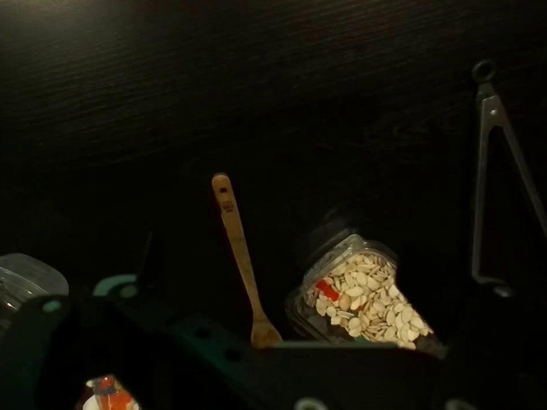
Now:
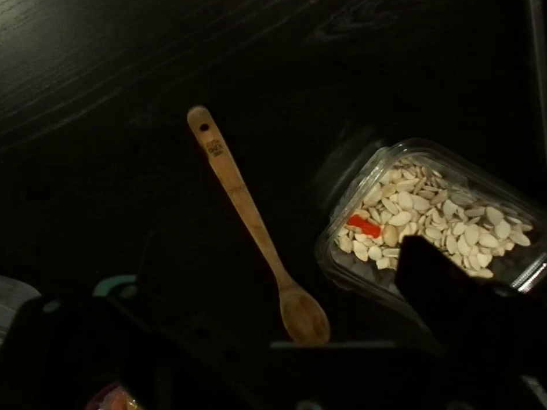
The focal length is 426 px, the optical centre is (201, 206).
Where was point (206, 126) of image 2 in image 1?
[225, 189]
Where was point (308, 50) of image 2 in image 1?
[313, 153]
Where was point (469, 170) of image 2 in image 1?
hidden
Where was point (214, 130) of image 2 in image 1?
[230, 193]
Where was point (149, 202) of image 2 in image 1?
[168, 232]
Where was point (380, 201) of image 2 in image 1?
[343, 274]
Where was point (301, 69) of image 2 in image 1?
[305, 165]
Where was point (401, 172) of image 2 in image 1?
[363, 257]
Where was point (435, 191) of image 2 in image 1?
[385, 277]
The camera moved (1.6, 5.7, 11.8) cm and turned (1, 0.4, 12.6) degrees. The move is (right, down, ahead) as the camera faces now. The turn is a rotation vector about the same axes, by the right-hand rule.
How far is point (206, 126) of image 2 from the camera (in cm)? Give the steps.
Same point in image 1: (225, 189)
Lens distortion: small
With the camera's turn undone = (225, 189) rotated by (-1, -0.4, -12.6) degrees = (219, 192)
Shift in y = 192 − 126 = 66 px
Pixels from centre = 192 − 206 = -14 px
Depth = (focal length × move down − pixels from centre × move ahead) / shift = (426 × 5.7 − (-14) × 11.8) / 66 = (2428.2 − (-165.2)) / 66 = 2593.4 / 66 = 39.3 cm
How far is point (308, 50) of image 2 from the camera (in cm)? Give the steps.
Same point in image 1: (313, 153)
Lens distortion: small
With the camera's turn undone = (313, 153) rotated by (-1, -0.4, -12.6) degrees = (296, 138)
Shift in y = 138 − 50 = 88 px
Pixels from centre = 138 − 206 = -68 px
Depth = (focal length × move down − pixels from centre × move ahead) / shift = (426 × 5.7 − (-68) × 11.8) / 88 = (2428.2 − (-802.4)) / 88 = 3230.6 / 88 = 36.7 cm
